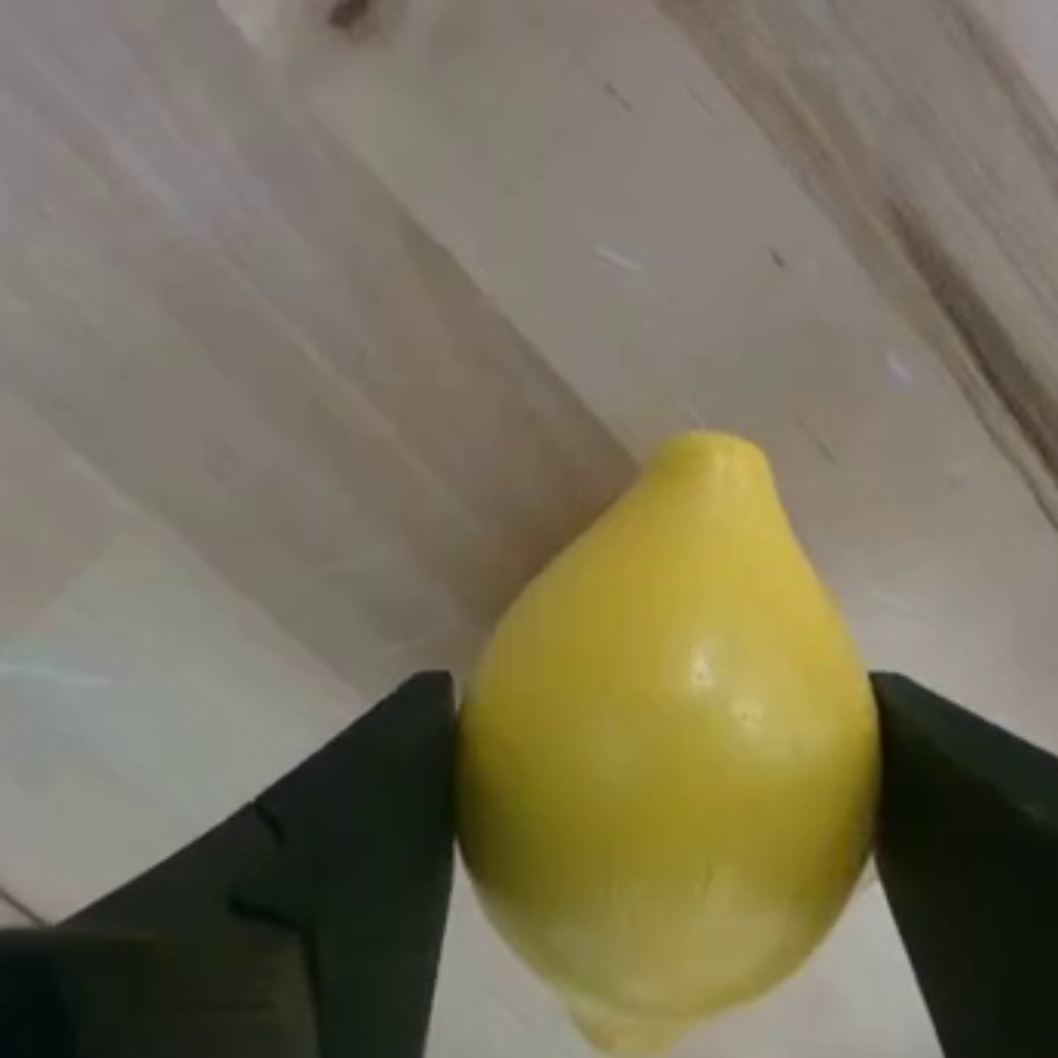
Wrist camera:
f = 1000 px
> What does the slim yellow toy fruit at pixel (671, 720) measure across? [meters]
About 0.041 meters
